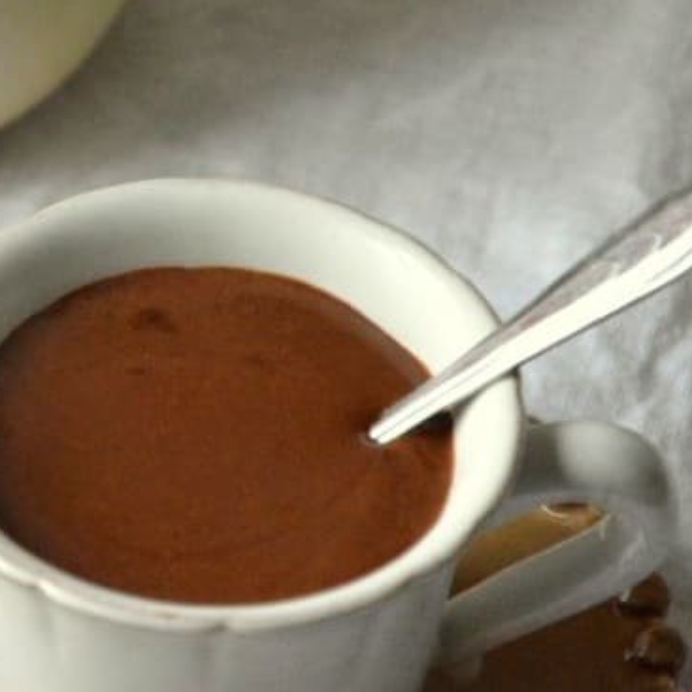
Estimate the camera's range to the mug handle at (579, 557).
The depth is 39.1 centimetres.
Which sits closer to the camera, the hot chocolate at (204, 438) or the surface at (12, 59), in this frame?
The hot chocolate at (204, 438), it seems.
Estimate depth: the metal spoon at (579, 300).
37.2 centimetres, roughly.
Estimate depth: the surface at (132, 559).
The depth is 36.0 centimetres.
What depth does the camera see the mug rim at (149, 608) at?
The mug rim at (149, 608) sits about 34.8 centimetres away.
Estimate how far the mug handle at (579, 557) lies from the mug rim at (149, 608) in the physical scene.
Just about 7.5 centimetres.
